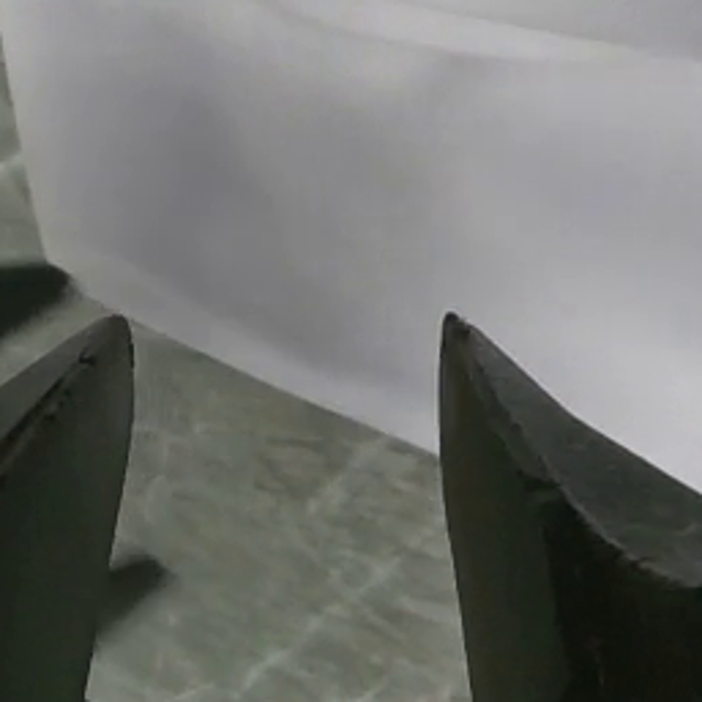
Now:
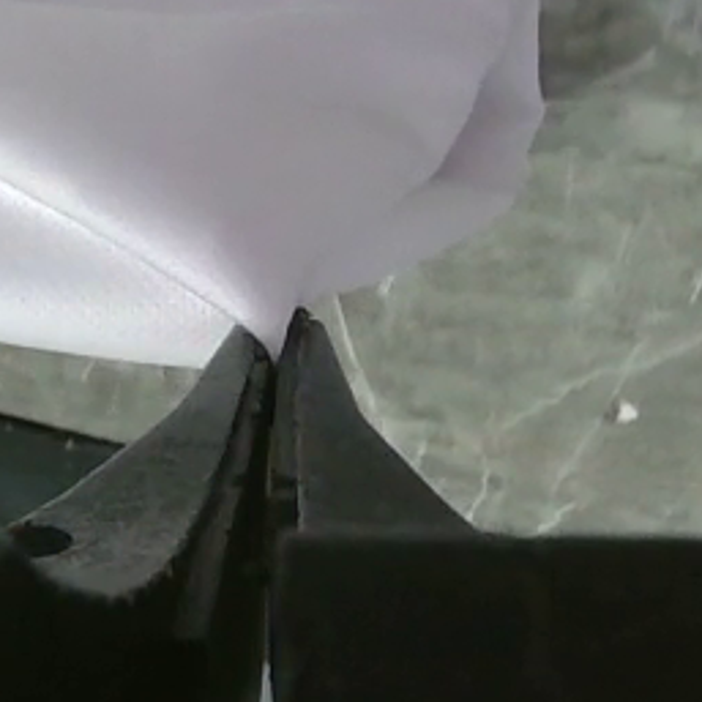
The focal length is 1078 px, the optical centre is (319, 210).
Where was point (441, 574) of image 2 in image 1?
on the gripper
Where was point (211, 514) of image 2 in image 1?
on the gripper
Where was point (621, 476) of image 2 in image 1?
out of view
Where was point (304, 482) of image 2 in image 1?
on the gripper
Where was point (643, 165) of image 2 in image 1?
out of view
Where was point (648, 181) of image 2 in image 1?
out of view
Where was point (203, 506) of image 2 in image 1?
on the gripper
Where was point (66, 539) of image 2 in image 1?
on the gripper
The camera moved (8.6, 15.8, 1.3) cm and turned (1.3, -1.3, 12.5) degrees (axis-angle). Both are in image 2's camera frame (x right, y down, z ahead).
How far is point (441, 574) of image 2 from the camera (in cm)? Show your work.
Same point in image 1: it moves with the camera, so can't triangulate
Estimated depth ≈ 3.3 cm
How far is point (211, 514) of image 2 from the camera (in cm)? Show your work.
Same point in image 1: it moves with the camera, so can't triangulate
Estimated depth ≈ 8.3 cm
